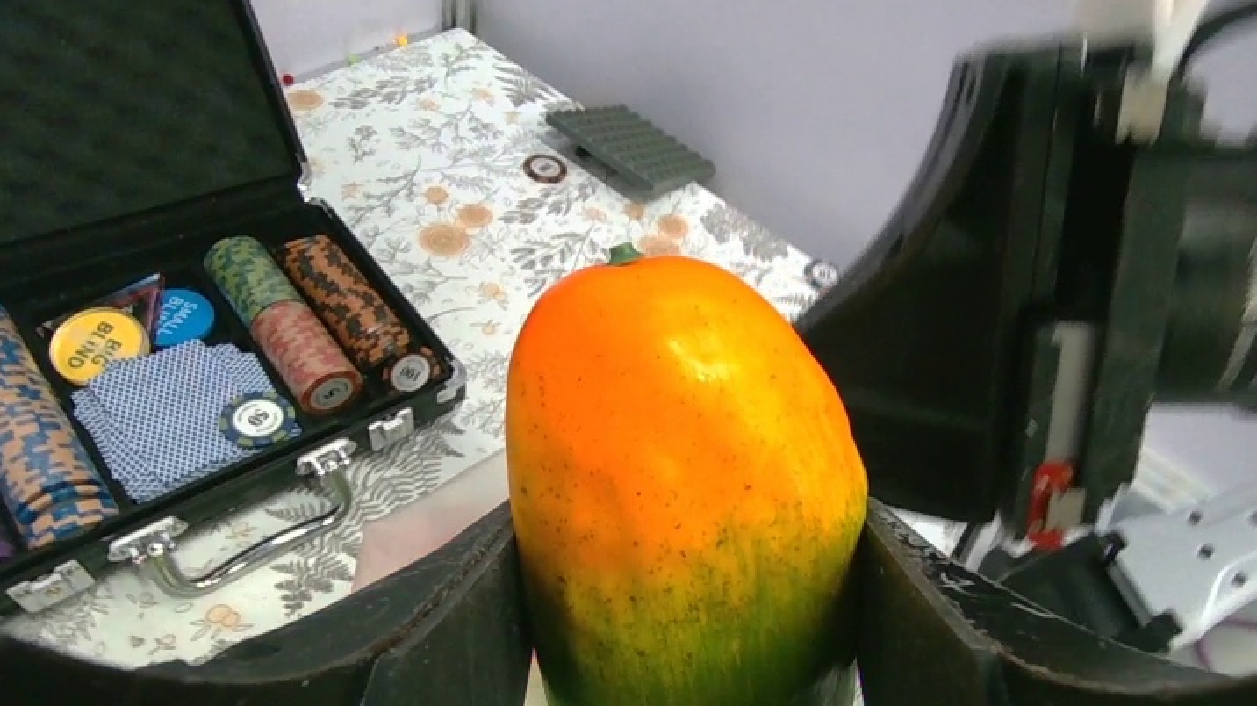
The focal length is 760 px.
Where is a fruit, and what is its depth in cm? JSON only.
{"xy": [683, 462], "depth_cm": 10.6}
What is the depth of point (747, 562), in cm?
10.8
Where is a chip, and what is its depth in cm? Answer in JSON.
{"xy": [260, 411], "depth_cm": 45.2}
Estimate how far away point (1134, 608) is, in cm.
37.4
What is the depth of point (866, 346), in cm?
17.1
